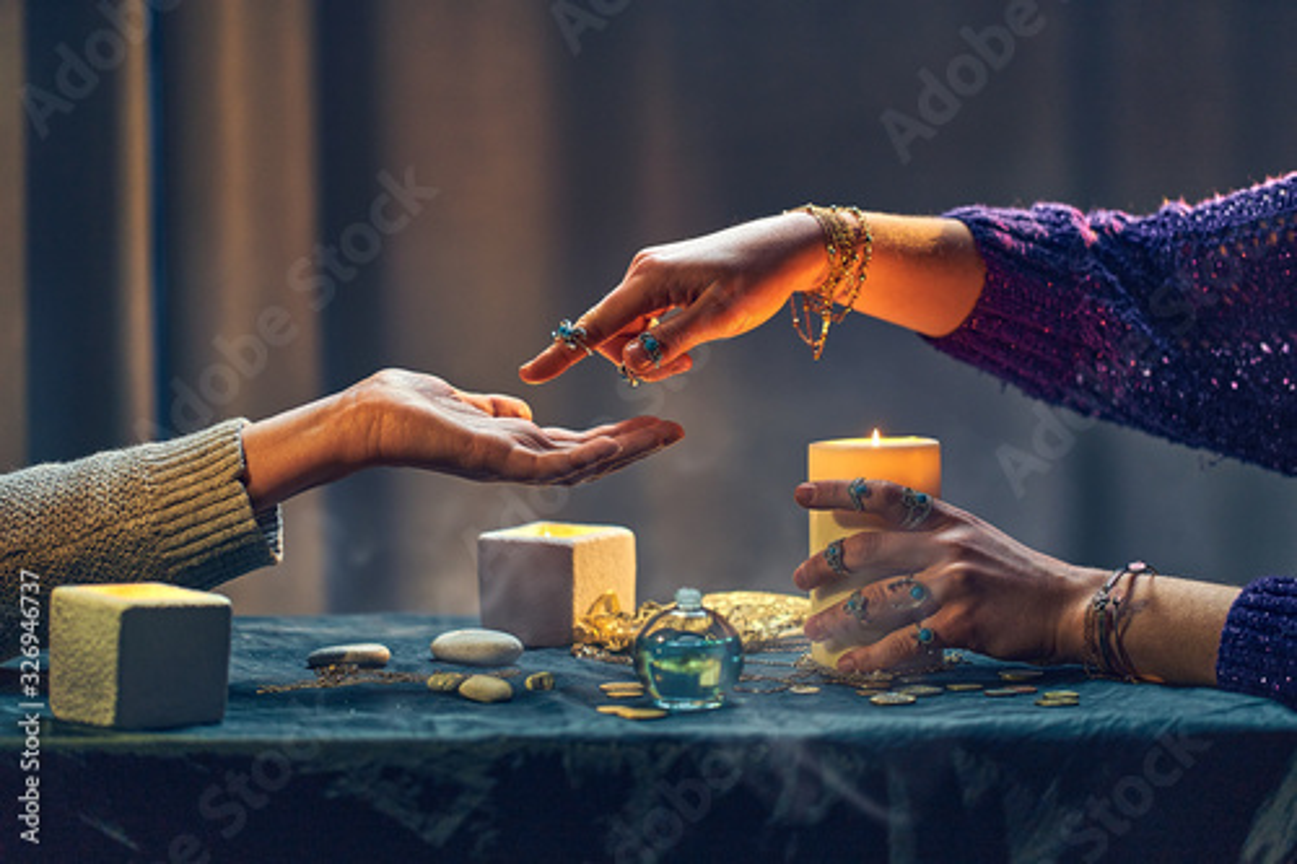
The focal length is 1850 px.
Question: Estimate the true distance between the lit candle at <849, 522> and the beaded bracelet at <841, 271>. Give it in meters. Use a full sentence.
Answer: The vector from the lit candle at <849, 522> to the beaded bracelet at <841, 271> has a length of 0.169 metres.

Question: So how far away from us is the smooth stone at <478, 647> in this picture? Give it in meters. Use a full sentence.
Answer: The smooth stone at <478, 647> is at a depth of 0.980 metres.

Question: Is distance camera to the lit candle at <849, 522> smaller than 0.6 metres?
Answer: no

Question: I wonder if the beaded bracelet at <841, 271> is further away from the camera than the small blue glass bottle at <688, 655>.
Answer: yes

Question: The smooth stone at <478, 647> from the small blue glass bottle at <688, 655>, distance? Give it in meters. Use a full sentence.
Answer: The Euclidean distance from the smooth stone at <478, 647> to the small blue glass bottle at <688, 655> measures 0.150 metres.

Question: Distance of the point at <883, 250> from the lens? Give it in meters. Use a full sentence.
Answer: Measured from the camera, the point at <883, 250> is 1.055 metres away.

Question: Give the depth of the point at <546, 644> relative to the camera. Give it in meters. Use a full sentence.
Answer: The point at <546, 644> lies at roughly 1.035 metres from the camera.

